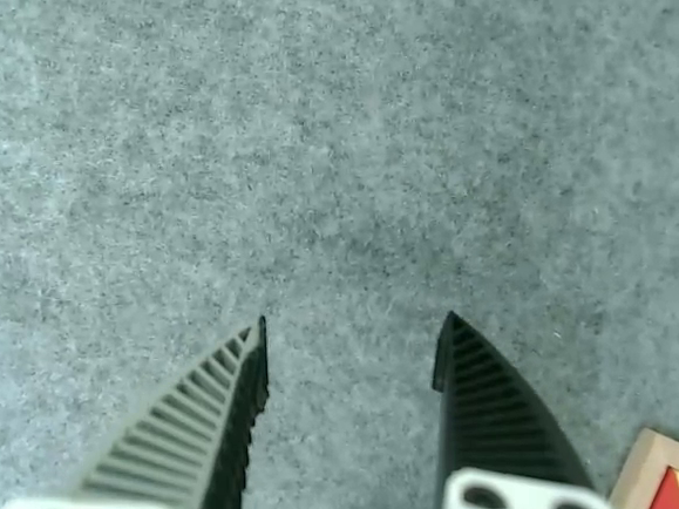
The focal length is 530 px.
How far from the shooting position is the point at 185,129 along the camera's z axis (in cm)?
18.2

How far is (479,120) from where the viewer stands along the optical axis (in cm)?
19.6

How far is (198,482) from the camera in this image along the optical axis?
3.07 inches

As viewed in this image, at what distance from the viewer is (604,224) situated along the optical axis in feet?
0.665

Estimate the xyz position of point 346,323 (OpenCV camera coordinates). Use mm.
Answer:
(2, 24, 190)

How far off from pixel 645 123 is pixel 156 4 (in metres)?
0.181

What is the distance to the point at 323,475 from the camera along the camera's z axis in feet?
0.625

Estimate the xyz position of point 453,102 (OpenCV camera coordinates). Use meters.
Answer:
(0.041, -0.055, 0.195)

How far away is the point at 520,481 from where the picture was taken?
7.9 cm

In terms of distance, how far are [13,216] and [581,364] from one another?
0.678ft

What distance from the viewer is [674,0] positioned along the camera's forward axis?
206mm

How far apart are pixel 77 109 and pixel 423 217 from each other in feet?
0.410

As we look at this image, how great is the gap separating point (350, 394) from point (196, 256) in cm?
7.3

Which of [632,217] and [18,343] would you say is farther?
[632,217]

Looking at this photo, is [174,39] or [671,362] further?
[671,362]

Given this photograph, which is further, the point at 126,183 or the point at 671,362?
the point at 671,362

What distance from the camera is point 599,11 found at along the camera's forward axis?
202 mm

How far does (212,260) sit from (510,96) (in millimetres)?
122

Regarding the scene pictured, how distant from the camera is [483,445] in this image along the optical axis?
3.48 inches

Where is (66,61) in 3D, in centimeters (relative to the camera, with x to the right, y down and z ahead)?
(-9.2, -6.5, 17.7)

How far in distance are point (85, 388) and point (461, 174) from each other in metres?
0.152
